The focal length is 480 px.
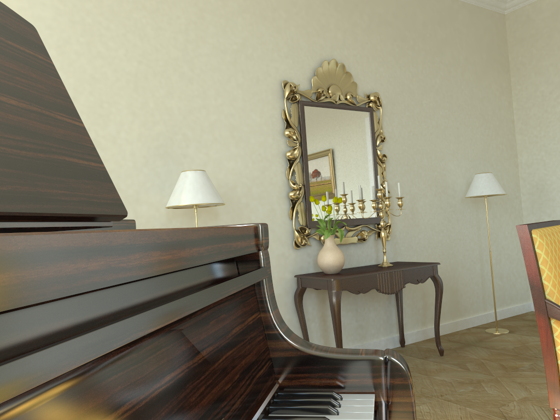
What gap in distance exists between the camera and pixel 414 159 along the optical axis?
15.5 ft

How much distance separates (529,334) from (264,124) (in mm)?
3141

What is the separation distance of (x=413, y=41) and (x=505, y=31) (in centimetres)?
166

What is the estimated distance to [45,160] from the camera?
0.46m

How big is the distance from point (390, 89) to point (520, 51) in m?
2.11

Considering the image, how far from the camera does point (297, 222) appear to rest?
3926 mm

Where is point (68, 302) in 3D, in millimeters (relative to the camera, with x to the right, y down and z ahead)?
(-186, 81, 425)

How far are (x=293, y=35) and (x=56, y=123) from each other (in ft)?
12.4

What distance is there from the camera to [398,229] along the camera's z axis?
4.54 meters

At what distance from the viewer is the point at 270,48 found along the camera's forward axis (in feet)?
12.8

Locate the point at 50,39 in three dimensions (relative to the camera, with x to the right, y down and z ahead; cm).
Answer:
(-143, -106, 301)

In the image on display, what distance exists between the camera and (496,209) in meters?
5.38

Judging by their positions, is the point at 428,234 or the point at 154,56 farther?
the point at 428,234

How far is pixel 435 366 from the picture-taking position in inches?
148

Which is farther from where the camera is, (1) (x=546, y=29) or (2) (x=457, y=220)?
(1) (x=546, y=29)

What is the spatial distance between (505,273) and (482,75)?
2.21 metres

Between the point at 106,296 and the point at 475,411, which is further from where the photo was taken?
the point at 475,411

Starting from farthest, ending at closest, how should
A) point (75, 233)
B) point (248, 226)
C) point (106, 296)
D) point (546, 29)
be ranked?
point (546, 29)
point (248, 226)
point (106, 296)
point (75, 233)

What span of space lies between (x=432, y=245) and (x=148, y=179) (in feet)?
9.41

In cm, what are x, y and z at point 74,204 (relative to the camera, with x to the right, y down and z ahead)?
(-20, 0, 46)

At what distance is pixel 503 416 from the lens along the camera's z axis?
273 cm

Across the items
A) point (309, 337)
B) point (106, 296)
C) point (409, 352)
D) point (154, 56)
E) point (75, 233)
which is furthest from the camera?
point (409, 352)

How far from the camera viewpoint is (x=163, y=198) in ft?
10.9
